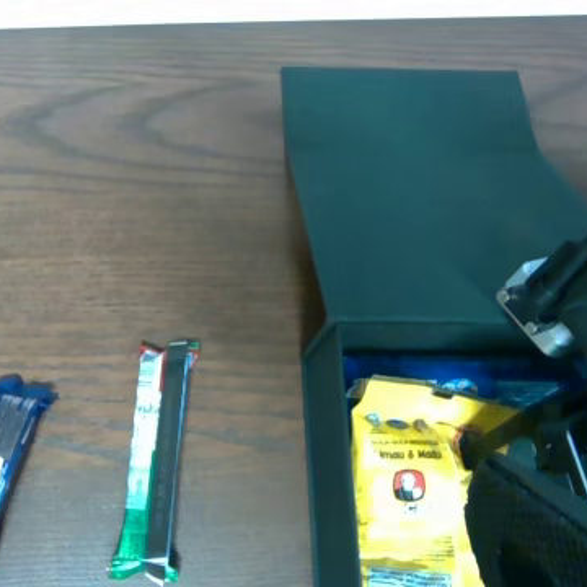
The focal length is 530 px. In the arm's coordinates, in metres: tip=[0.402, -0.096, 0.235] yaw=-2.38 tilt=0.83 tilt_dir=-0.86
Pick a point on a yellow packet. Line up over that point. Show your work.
Yellow packet: pixel (410, 423)
Spot straight below the gripper: (195, 494)
Offset right in the picture ≈ 0.121 m
Offset up in the picture ≈ 0.039 m
Picture right, in the arm's axes = (cos(yaw), sin(yaw)) = (cos(-2.38), sin(-2.38)) = (-0.724, -0.690)
Picture up, in the arm's axes = (-sin(yaw), cos(yaw)) = (0.690, -0.724)
Move = offset right × picture right + offset up × picture up = 0.121 × (-0.724, -0.690) + 0.039 × (0.690, -0.724) = (-0.061, -0.112) m
Goal = tip + move = (0.402, -0.096) + (-0.061, -0.112) = (0.341, -0.208) m
Distance to move = √((-0.061)² + (-0.112)²) = 0.128 m
Lined up before moving (within 0.02 m)? 0.128 ≥ 0.02, so no
